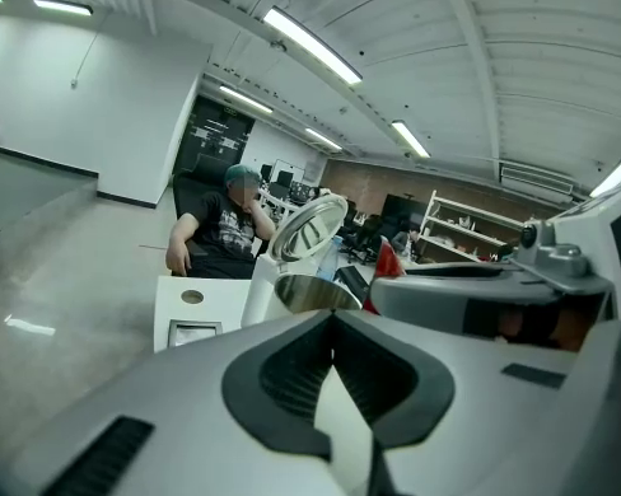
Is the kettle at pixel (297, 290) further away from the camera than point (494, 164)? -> no
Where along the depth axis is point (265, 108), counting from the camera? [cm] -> 333.7 cm
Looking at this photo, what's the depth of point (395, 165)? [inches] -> 174.5 in
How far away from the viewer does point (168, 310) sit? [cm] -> 39.6 cm
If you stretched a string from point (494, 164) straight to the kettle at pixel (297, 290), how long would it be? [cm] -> 394.9 cm
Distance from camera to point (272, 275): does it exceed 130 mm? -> yes
